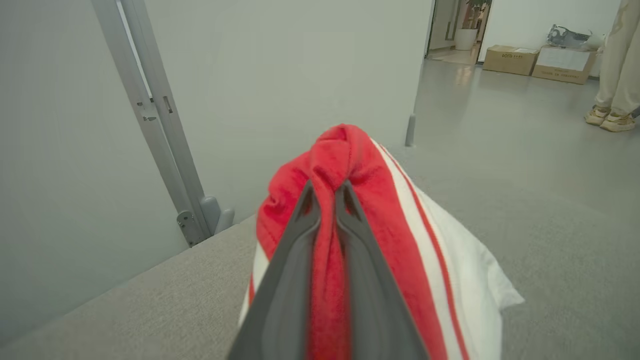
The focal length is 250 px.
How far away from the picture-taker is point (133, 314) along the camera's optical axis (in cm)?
24.1

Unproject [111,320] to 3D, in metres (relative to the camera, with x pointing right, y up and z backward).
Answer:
(-0.212, -0.152, -0.236)

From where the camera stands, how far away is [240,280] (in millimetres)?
270

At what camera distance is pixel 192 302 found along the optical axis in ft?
0.813

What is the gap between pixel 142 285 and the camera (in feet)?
0.893

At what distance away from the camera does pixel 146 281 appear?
27.6 centimetres

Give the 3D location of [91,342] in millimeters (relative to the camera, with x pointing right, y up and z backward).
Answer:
(-217, -163, -217)

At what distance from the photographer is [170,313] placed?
0.787ft

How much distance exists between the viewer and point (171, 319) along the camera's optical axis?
234 millimetres

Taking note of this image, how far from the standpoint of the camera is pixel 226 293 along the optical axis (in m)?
0.255

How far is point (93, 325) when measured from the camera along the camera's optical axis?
233 millimetres
